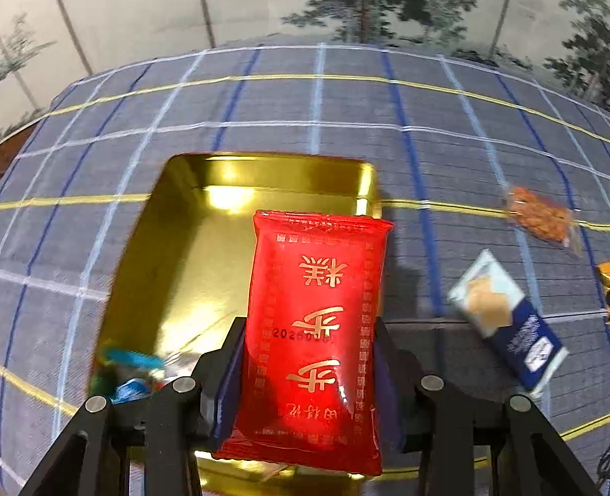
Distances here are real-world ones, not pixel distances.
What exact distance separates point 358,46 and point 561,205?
1.276 feet

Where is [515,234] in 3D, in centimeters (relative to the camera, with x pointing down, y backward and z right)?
(-1.2, -24.6, 20.1)

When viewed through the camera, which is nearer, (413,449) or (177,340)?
(413,449)

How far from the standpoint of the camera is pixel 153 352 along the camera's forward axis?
207 millimetres

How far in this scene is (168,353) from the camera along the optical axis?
0.678 feet

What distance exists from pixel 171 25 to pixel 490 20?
105.1cm

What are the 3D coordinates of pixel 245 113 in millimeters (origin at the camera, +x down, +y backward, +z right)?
(-159, -338, -71)

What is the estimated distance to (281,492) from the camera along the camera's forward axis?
14.3 centimetres

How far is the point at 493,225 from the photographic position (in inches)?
9.89

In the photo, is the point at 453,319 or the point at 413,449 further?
the point at 453,319

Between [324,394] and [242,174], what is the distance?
0.679 feet

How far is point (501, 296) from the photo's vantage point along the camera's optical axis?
0.202 metres

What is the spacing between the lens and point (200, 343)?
0.692 feet

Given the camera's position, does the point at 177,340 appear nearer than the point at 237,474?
No

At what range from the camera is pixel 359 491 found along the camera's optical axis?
121 millimetres

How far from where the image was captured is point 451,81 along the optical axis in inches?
14.79

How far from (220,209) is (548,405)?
0.334m
